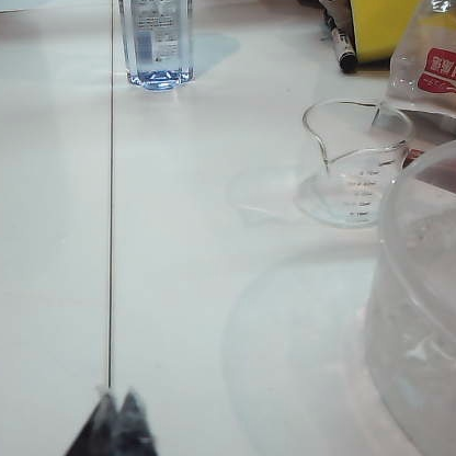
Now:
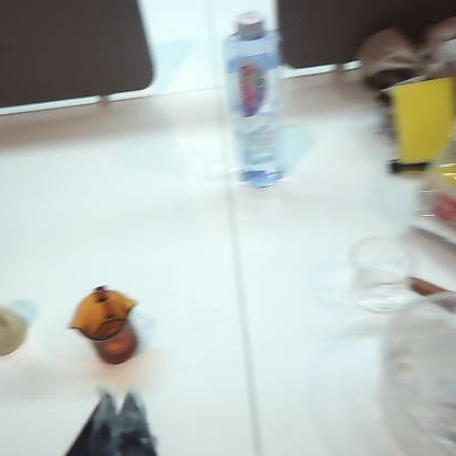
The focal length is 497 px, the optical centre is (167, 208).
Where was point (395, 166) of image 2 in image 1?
[348, 63]
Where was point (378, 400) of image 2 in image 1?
[367, 369]
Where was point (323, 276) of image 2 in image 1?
[253, 185]
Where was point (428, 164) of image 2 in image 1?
[394, 57]
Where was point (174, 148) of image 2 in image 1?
[41, 54]
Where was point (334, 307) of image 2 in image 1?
[272, 224]
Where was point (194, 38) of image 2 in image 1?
out of view
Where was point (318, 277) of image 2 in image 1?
[244, 186]
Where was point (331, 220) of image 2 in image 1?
[263, 121]
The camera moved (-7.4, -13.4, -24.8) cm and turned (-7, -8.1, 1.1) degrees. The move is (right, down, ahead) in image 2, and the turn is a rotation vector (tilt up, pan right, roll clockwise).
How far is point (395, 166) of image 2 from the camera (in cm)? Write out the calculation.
Same point in image 1: (348, 63)
Lens distortion: small
Corrected for the turn = (348, 63) rotated by (7, 8.1, -1.1) degrees = (440, -23)
Shift in y = -23 - 166 = -189 px
Pixels from centre = -23 - 208 = -231 px
Depth = (focal length * move down - pixels from centre * move ahead) / shift = (497 * (-13.4) - (-231) * (-24.8)) / (-189) = (-6659.8 - 5728.8) / (-189) = -12388.6 / (-189) = 65.5 cm
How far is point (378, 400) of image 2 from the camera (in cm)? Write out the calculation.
Same point in image 1: (367, 369)
Lens distortion: small
Corrected for the turn = (367, 369) rotated by (7, 8.1, -1.1) degrees = (449, 308)
Shift in y = 308 - 400 = -92 px
Pixels from centre = 308 - 208 = 100 px
Depth = (focal length * move down - pixels from centre * move ahead) / shift = (497 * (-13.4) - 100 * (-24.8)) / (-92) = (-6659.8 - (-2480)) / (-92) = -4179.8 / (-92) = 45.4 cm
